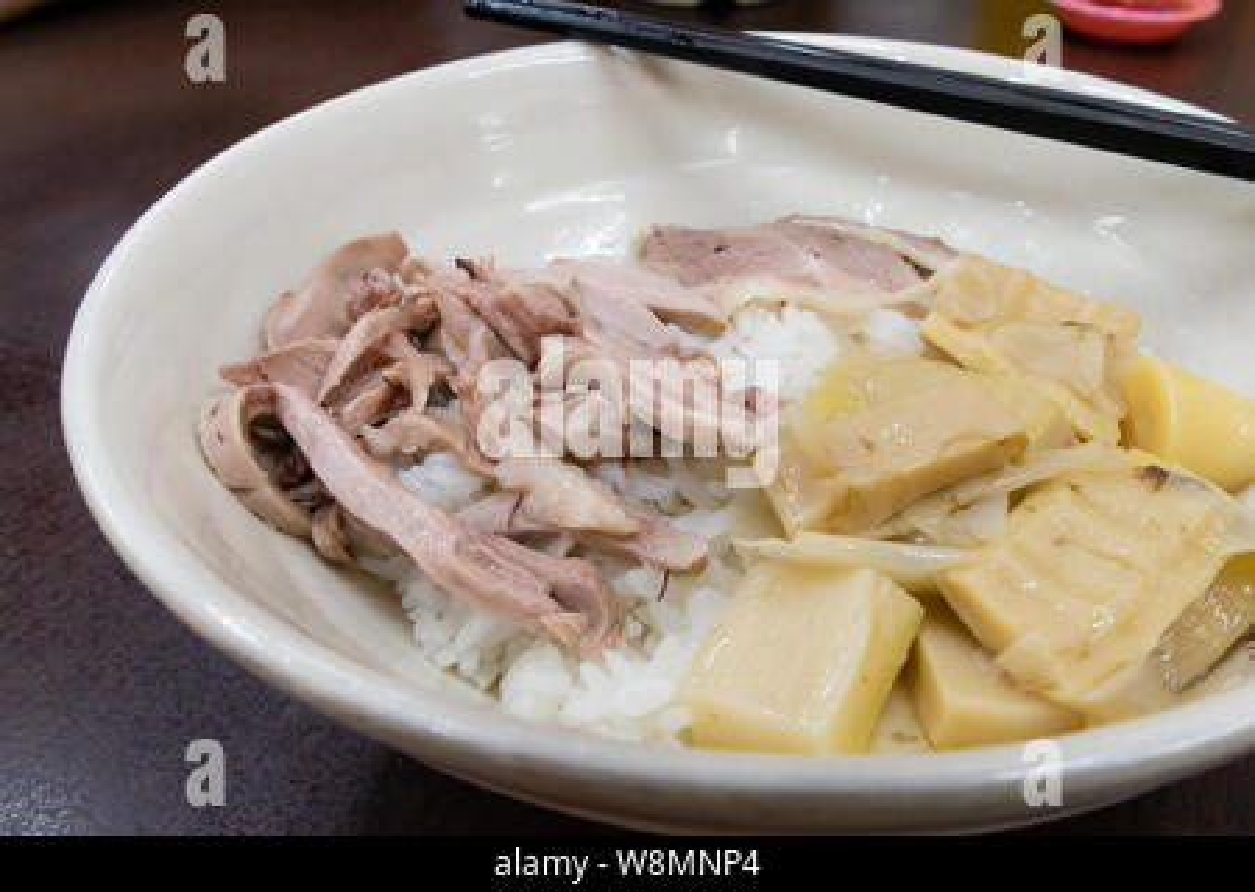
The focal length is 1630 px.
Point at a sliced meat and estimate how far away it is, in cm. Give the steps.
Location: (453, 539)
Endpoints: (277, 411), (612, 642)
Apparent size = sqrt((612 - 277)**2 + (642 - 411)**2) = 407 px
Physical size ~ 5.8 cm
Distance from the camera = focal length * physical size / apparent size = 1630 * 5.8 / 407 = 23.2 cm
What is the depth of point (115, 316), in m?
0.238
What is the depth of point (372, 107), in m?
0.303
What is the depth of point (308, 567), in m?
0.236
